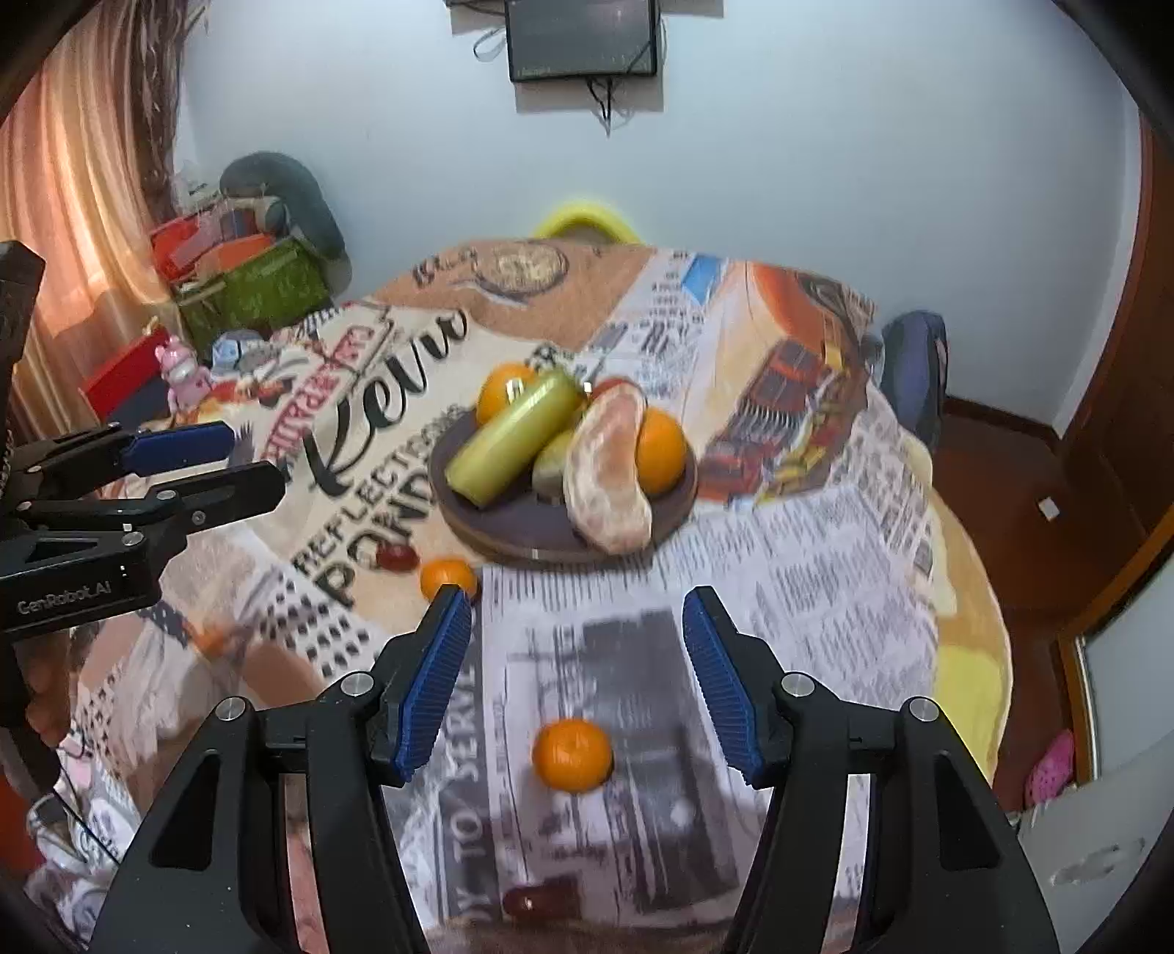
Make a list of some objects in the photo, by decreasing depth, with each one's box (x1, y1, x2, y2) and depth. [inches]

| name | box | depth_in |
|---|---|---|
| green storage box | [177, 237, 331, 361] | 46.7 |
| dark blue backpack | [878, 311, 948, 454] | 39.4 |
| orange fruit | [475, 363, 538, 426] | 12.4 |
| dark round plate | [429, 412, 698, 564] | 11.4 |
| green cylindrical vegetable | [445, 368, 584, 507] | 11.3 |
| orange fruit | [635, 407, 688, 497] | 11.3 |
| red date | [376, 544, 420, 573] | 10.7 |
| peeled pomelo segment | [564, 383, 652, 555] | 10.1 |
| orange fruit | [420, 558, 478, 602] | 9.7 |
| orange fruit | [532, 718, 613, 794] | 6.9 |

